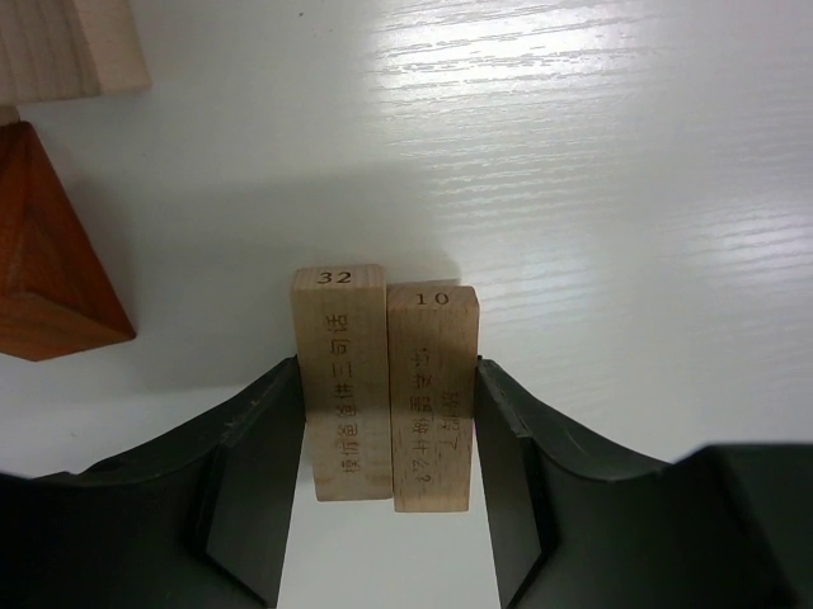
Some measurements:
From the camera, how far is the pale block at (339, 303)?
Around 12.7 cm

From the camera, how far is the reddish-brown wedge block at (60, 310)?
Around 11.3 cm

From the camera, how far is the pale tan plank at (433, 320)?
Around 13.1 cm

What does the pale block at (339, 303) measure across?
Around 2.3 cm

